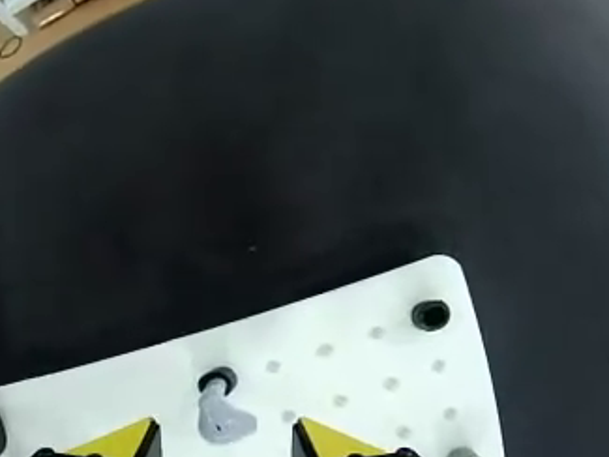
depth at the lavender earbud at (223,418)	10.4 centimetres
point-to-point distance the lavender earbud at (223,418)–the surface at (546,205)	15.9 centimetres
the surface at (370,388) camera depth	13.5 centimetres
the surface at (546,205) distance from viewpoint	15.6 centimetres
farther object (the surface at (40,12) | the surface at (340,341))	The surface at (40,12)
